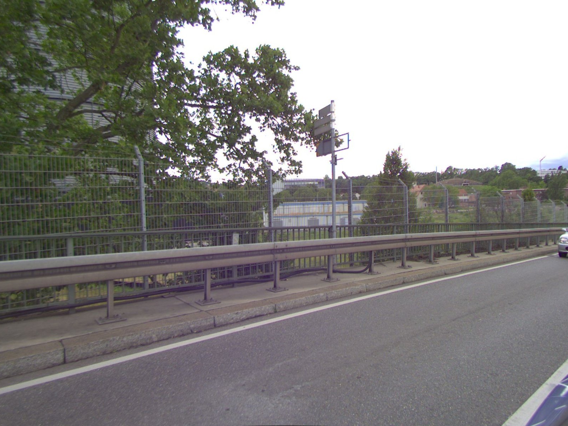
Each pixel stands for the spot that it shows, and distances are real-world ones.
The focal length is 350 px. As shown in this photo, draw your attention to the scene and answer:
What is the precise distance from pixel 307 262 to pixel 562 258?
9941 millimetres

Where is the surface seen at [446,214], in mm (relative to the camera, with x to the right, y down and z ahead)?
(5451, 34, 11791)

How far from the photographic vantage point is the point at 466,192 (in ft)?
41.7

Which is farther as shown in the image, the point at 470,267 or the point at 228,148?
the point at 228,148

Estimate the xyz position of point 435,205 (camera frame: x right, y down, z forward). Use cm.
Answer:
(487, -24, 1131)

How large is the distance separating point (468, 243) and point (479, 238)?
1225 mm

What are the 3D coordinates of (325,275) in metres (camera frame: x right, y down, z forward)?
(3.50, 5.03, 29.48)

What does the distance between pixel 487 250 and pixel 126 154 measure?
12.1 meters

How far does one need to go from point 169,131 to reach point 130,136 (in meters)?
0.82

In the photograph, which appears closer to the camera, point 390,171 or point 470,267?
point 470,267

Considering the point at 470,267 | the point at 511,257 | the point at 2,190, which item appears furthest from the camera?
the point at 511,257

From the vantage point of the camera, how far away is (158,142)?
850 centimetres

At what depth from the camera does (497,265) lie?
10.0 metres

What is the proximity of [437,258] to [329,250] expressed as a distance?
4.80m

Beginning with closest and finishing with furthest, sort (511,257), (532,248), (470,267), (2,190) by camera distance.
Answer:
1. (2,190)
2. (470,267)
3. (511,257)
4. (532,248)

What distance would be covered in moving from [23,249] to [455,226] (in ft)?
38.6

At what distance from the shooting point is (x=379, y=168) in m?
14.2

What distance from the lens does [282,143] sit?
9.98 meters

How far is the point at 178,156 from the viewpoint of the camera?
284 inches

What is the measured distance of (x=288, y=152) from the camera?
9.79m

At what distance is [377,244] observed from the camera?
7.67 meters

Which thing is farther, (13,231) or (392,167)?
(392,167)

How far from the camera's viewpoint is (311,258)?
7635 millimetres
